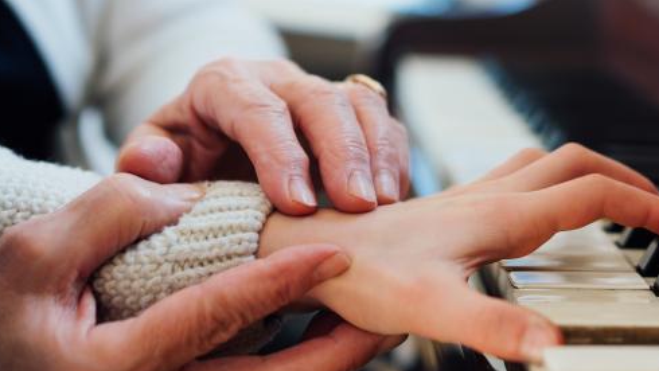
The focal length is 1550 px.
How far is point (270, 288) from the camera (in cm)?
44.1
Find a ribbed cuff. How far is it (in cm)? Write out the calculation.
Pixel: (184, 250)
Edges: (98, 307), (265, 198)
Size in the image = sqrt((265 - 98)^2 + (307 - 198)^2) = 199 px
True size: about 6.0 cm
Depth = focal length * true size / size in the image = 1550 * 6.0 / 199 = 46.7 cm
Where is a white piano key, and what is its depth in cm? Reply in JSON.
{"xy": [604, 315], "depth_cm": 45.0}
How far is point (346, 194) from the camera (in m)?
0.493
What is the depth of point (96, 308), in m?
0.456
